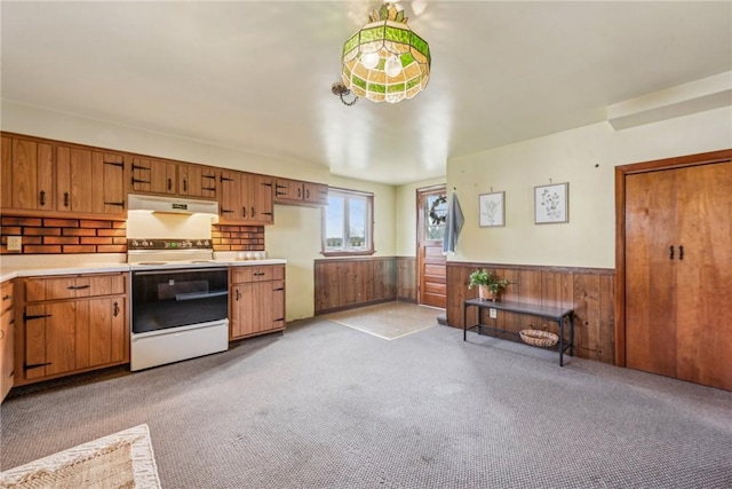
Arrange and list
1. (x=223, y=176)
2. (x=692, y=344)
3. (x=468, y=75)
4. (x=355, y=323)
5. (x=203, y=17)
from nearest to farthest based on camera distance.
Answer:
1. (x=203, y=17)
2. (x=468, y=75)
3. (x=692, y=344)
4. (x=223, y=176)
5. (x=355, y=323)

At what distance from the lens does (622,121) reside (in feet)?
9.14

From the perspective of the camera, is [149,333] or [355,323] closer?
[149,333]

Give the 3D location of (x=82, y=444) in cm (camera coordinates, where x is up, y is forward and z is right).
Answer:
(-118, 185, -167)

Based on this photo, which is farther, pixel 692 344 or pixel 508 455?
pixel 692 344

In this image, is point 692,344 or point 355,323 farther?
point 355,323

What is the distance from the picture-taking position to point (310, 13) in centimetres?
165

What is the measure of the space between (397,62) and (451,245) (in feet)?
10.0

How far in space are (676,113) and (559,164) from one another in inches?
37.1

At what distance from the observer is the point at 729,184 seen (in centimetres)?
249

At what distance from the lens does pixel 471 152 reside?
4133mm

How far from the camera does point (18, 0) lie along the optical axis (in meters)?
1.56

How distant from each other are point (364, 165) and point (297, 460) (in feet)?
12.9

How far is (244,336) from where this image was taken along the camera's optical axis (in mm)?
3656

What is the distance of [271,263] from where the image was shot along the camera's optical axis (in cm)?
388

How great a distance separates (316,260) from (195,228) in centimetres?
189

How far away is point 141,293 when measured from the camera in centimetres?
293

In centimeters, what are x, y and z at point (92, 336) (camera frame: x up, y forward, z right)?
(-79, 271, -237)

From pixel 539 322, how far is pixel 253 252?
3.64m

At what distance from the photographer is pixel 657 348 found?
2.81 meters

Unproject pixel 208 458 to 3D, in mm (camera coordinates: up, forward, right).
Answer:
(-1183, 1735, -870)

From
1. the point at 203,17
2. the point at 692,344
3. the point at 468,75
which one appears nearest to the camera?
the point at 203,17

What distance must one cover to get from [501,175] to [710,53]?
1.99 m
